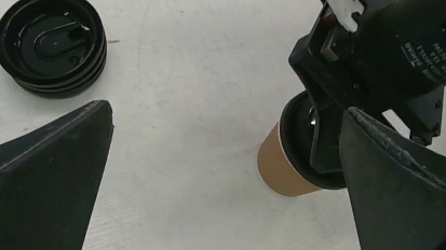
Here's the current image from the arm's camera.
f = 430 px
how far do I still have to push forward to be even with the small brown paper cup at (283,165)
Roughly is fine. 8cm in the pointing direction.
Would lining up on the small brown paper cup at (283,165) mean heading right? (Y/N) Y
